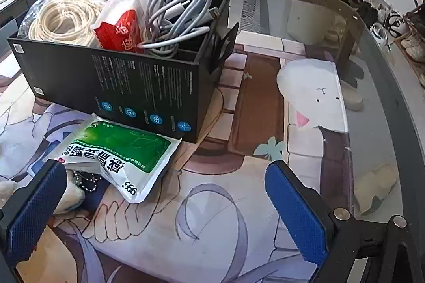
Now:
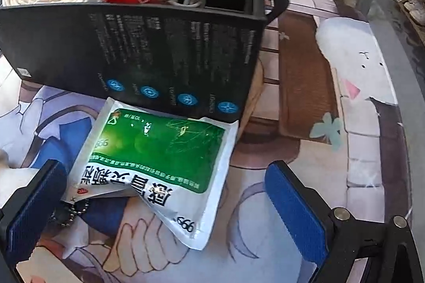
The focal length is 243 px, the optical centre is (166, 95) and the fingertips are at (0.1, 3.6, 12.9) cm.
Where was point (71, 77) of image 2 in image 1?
[75, 98]
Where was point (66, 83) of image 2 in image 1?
[71, 102]
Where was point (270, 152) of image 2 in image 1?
[217, 163]
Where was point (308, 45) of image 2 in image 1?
[267, 83]
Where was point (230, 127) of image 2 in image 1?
[175, 141]
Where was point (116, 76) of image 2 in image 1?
[107, 99]
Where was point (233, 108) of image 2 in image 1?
[188, 127]
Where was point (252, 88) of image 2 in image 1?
[208, 114]
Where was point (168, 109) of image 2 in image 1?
[144, 126]
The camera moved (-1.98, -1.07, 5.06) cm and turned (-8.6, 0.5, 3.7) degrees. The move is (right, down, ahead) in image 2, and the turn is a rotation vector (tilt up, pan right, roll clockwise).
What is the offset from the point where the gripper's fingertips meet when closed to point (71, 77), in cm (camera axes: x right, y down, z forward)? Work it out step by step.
In image 1: (75, 98)
Lens distortion: too large to triangulate
Estimated depth ≈ 14.6 cm
Right of the camera ≈ -6.1 cm
Down from the camera ≈ -1.2 cm
Offset = (right, down, depth) - fingertips = (-6.1, -1.2, 14.6) - (0.1, 3.6, 12.9) = (-6.2, -4.8, 1.7) cm
If I closed now, would that point be between the fingertips? no
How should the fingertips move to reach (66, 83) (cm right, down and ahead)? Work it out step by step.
In image 1: (71, 102)
Lens distortion: too large to triangulate
Estimated depth ≈ 15.6 cm
Right of the camera ≈ -6.8 cm
Down from the camera ≈ -0.8 cm
Offset = (right, down, depth) - fingertips = (-6.8, -0.8, 15.6) - (0.1, 3.6, 12.9) = (-6.9, -4.4, 2.7) cm
If I closed now, would that point be between the fingertips? no
